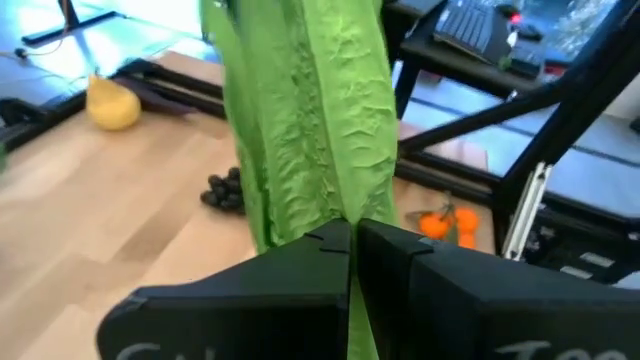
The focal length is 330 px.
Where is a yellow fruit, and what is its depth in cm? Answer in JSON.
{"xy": [112, 100], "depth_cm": 51.4}
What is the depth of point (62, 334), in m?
0.330
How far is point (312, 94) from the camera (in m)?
0.118
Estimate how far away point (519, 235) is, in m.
0.483
